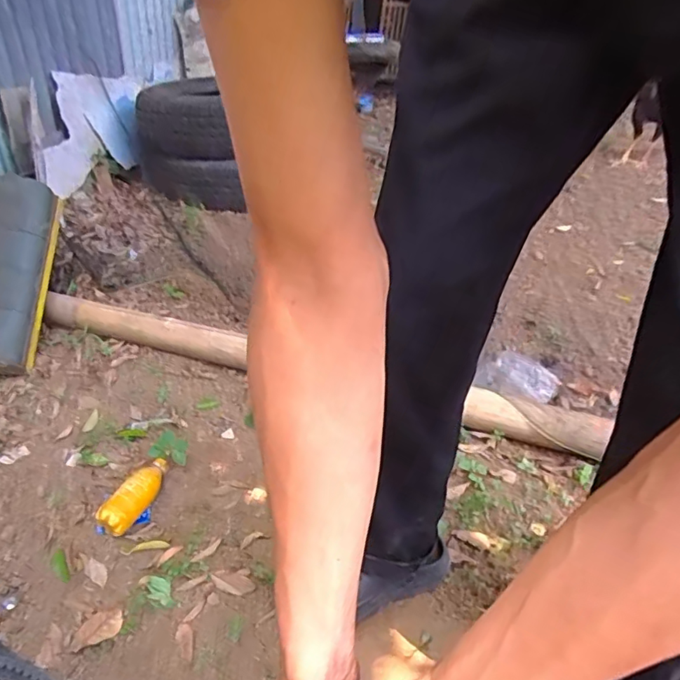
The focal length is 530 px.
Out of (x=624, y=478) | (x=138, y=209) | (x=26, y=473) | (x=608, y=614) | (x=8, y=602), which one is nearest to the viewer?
(x=608, y=614)

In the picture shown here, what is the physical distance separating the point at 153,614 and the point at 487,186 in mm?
692

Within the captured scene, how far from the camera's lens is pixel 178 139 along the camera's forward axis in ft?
6.458

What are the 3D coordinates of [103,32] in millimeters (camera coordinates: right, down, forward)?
(-925, -1144, 2130)

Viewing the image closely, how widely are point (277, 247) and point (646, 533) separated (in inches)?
8.68

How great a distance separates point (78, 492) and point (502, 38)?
0.876 m

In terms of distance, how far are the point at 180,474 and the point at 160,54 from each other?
223.3 centimetres

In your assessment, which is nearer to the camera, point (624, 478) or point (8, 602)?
point (624, 478)

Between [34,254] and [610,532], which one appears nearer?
[610,532]

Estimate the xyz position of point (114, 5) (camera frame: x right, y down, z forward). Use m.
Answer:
(-0.894, -1.259, 2.180)

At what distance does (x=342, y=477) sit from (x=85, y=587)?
0.648 metres

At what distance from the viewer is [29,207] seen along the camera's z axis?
122.9 centimetres

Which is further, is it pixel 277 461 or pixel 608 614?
pixel 277 461

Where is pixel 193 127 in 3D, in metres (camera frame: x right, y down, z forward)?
(-0.546, -0.737, 1.999)

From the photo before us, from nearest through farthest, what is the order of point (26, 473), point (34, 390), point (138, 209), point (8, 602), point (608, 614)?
point (608, 614), point (8, 602), point (26, 473), point (34, 390), point (138, 209)

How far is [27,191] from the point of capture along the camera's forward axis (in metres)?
1.237

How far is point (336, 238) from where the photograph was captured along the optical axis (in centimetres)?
28.4

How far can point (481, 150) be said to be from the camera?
503mm

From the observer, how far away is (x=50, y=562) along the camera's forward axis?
746mm

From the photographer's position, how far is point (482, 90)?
486 mm

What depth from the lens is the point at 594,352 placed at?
4.645 ft

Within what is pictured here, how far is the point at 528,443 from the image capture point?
110.8 cm

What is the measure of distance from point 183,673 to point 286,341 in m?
0.597
